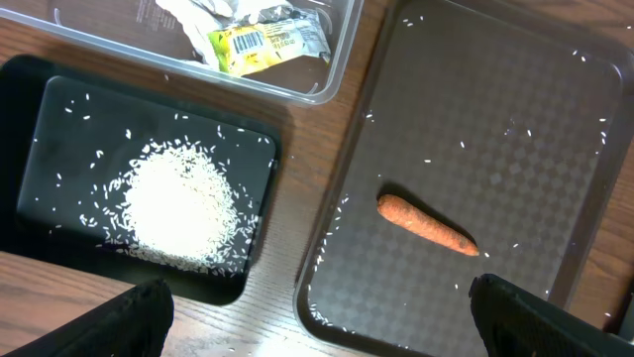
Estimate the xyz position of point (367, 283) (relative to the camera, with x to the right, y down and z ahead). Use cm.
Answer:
(5.4, 11.7, 36.2)

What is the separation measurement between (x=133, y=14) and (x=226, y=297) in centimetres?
31.1

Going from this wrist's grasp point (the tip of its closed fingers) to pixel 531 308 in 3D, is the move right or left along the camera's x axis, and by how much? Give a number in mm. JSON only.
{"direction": "right", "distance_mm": 48}

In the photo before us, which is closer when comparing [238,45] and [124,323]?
[124,323]

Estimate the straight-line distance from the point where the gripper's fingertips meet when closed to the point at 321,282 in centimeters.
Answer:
27.7

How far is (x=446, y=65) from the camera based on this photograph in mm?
350

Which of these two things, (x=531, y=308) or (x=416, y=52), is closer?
(x=531, y=308)

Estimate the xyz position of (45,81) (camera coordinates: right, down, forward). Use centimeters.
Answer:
(-28.4, -10.0, 33.0)

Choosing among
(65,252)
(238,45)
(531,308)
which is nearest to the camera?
(531,308)

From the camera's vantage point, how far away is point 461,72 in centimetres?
35.2

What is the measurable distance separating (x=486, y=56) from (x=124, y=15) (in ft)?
1.284

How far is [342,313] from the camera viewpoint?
36.4cm

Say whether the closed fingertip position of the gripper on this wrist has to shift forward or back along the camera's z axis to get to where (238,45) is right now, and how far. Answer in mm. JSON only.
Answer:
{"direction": "forward", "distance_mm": 190}

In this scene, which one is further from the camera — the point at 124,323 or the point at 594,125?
the point at 594,125

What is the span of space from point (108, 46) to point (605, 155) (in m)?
0.562

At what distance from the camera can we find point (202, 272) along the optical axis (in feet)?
1.158

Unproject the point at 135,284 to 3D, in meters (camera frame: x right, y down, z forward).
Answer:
(-0.181, 0.103, 0.313)

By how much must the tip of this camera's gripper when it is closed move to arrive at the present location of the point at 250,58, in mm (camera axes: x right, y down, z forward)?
(-61, -142, 194)

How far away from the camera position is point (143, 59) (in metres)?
0.338

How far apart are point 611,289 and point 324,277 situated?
13.49 inches

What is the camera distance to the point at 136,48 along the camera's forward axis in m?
0.337

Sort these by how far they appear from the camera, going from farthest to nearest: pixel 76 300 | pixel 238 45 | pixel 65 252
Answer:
pixel 76 300 > pixel 65 252 > pixel 238 45

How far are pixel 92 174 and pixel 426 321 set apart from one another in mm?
404

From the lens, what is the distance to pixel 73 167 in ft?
1.113

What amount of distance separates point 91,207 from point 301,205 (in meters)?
0.226

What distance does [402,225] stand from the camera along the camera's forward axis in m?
0.338

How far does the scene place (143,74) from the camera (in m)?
0.340
